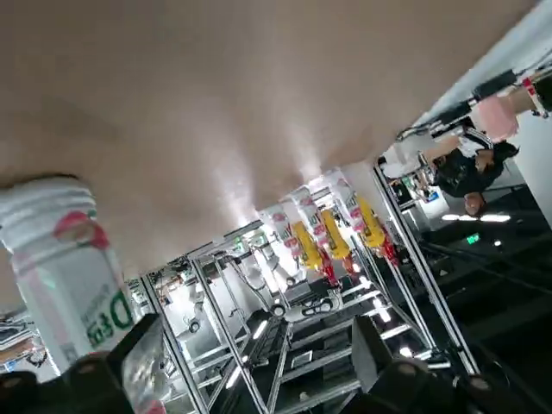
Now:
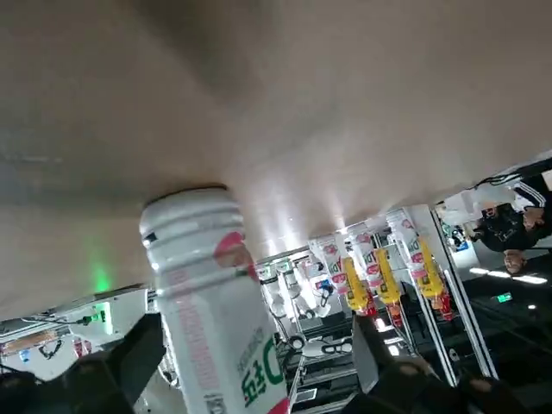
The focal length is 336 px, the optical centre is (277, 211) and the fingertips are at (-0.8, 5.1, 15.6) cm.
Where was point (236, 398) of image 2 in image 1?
[83, 343]
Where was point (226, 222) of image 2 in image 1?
[65, 204]
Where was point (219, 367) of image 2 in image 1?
[68, 323]
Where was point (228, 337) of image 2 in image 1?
[72, 298]
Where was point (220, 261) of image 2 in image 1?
[60, 238]
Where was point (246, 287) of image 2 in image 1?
[88, 255]
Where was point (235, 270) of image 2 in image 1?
[76, 243]
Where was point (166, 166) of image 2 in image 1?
out of view
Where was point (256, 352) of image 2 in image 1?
[102, 306]
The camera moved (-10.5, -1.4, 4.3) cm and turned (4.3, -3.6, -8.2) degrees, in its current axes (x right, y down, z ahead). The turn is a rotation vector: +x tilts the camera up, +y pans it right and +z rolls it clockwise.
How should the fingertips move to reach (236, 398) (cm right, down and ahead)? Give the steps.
Same point in image 1: (83, 343)
Lens distortion: small
Corrected for the turn = (83, 343) rotated by (-4.3, 3.6, 8.2) degrees = (87, 340)
Shift in x = 87 - 236 = -149 px
Pixels from centre = 87 - 277 = -190 px
Depth = (focal length * move right - pixels from centre * move ahead) / shift = (336 * (-10.5) - (-190) * 4.3) / (-149) = (-3528 - (-817)) / (-149) = -2711 / (-149) = 18.2 cm
Right of the camera = (x - centre x) * depth / focal length = (236 - 277) * 18.2 / 336 = -2.2 cm
Down from the camera = (y - centre y) * depth / focal length = (398 - 211) * 18.2 / 336 = 10.1 cm
Offset = (right, down, depth) - fingertips = (-2.2, 10.1, 18.2) - (-0.8, 5.1, 15.6) = (-1.4, 5.0, 2.6) cm
Between the fingers? no
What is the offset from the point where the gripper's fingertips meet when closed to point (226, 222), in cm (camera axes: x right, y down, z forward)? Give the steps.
Same point in image 1: (65, 204)
Lens distortion: small
Corrected for the turn = (65, 204) rotated by (-4.3, 3.6, 8.2) degrees = (95, 201)
Shift in x = 95 - 226 = -131 px
Pixels from centre = 95 - 277 = -182 px
Depth = (focal length * move right - pixels from centre * move ahead) / shift = (336 * (-10.5) - (-182) * 4.3) / (-131) = (-3528 - (-782.6)) / (-131) = -2745.4 / (-131) = 21.0 cm
Right of the camera = (x - centre x) * depth / focal length = (226 - 277) * 21.0 / 336 = -3.2 cm
Down from the camera = (y - centre y) * depth / focal length = (222 - 211) * 21.0 / 336 = 0.7 cm
Offset = (right, down, depth) - fingertips = (-3.2, 0.7, 21.0) - (-0.8, 5.1, 15.6) = (-2.4, -4.4, 5.4) cm
Between the fingers? no
